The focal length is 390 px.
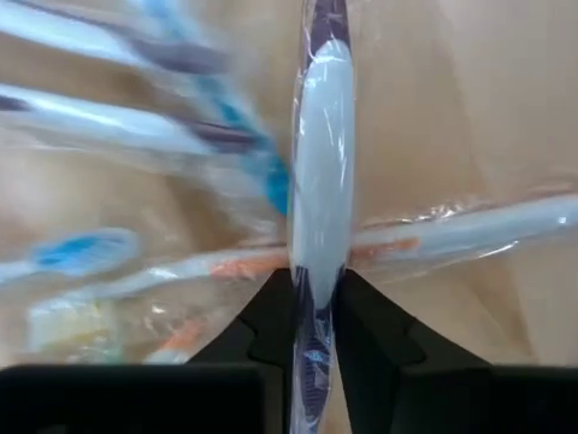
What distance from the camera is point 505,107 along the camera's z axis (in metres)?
0.102

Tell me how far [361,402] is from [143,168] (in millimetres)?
84

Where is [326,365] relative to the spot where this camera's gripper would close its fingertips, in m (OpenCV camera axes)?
(0.003, 0.023, 0.001)

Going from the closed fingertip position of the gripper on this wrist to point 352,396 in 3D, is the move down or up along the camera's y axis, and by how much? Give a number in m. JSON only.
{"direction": "down", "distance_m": 0.019}

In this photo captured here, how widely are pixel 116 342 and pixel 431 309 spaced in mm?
104

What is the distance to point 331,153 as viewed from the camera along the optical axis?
4.03 inches

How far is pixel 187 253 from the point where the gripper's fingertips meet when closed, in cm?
4.1

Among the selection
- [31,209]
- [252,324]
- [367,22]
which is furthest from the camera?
[31,209]

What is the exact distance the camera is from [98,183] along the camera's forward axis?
0.118 m

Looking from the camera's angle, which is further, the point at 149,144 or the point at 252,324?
the point at 149,144

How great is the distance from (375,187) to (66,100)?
0.298 feet

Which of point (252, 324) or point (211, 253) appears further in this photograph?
point (211, 253)

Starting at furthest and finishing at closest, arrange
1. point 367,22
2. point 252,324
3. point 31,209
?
point 31,209 → point 367,22 → point 252,324

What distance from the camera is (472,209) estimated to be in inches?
4.28

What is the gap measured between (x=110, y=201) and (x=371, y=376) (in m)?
0.091

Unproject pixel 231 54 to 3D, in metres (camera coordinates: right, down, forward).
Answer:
(-0.015, -0.044, 0.104)

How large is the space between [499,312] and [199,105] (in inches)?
4.09

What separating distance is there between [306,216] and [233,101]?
0.037m

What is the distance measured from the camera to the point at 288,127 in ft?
0.356

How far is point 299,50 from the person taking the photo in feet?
0.340

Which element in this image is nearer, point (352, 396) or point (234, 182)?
point (352, 396)

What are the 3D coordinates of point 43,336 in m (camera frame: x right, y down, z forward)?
(-0.088, 0.043, 0.136)

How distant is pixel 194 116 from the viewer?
106 mm

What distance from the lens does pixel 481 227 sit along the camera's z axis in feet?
0.358

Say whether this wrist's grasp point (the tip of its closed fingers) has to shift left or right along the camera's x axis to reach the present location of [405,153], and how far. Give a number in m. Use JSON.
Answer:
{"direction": "right", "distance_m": 0.024}

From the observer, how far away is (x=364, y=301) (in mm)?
84

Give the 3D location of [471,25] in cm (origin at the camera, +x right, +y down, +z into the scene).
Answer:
(4.5, -4.8, 9.8)
